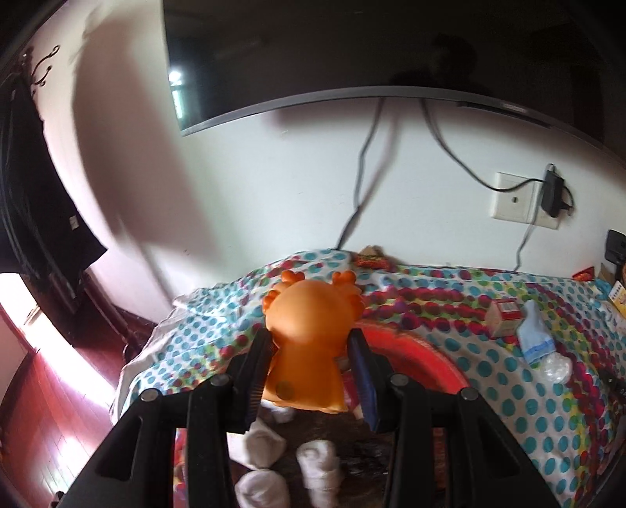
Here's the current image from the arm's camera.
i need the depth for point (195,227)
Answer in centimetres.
About 58.2 centimetres from the camera.
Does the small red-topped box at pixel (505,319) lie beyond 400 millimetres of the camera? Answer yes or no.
No.
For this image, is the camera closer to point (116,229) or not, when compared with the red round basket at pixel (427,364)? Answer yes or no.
No.
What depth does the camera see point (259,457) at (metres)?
About 0.183 metres.
